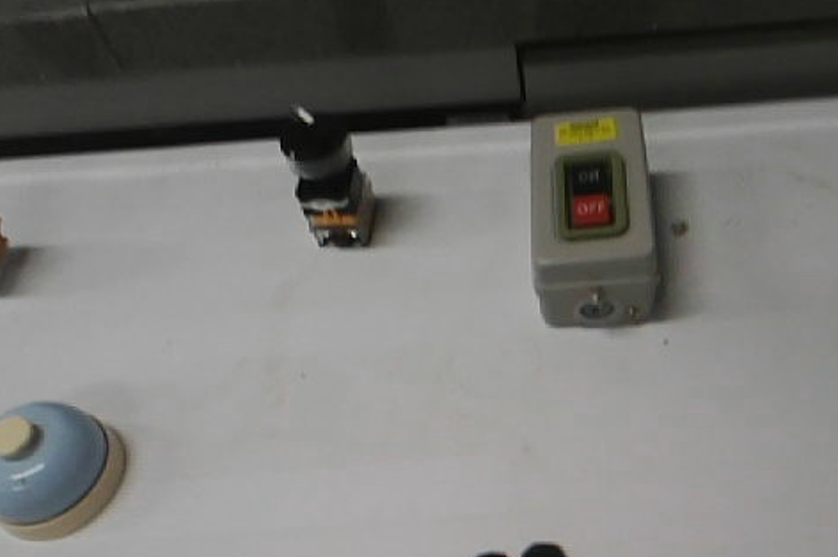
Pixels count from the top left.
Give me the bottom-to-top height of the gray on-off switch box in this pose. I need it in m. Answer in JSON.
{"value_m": 0.054}
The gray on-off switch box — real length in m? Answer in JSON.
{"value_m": 0.110}
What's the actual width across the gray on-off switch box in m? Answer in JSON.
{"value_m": 0.056}
